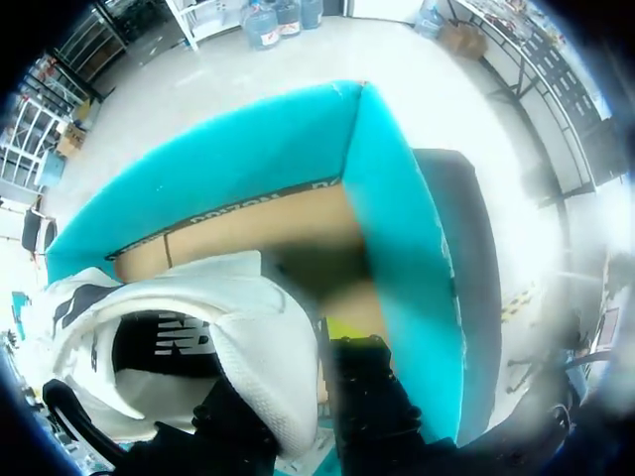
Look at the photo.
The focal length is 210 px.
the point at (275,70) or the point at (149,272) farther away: the point at (275,70)
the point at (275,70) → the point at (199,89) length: 15.0cm
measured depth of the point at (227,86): 28.1cm
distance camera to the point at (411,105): 26.6cm
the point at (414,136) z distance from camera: 25.8cm
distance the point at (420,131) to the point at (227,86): 33.6cm
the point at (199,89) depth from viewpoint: 28.4cm
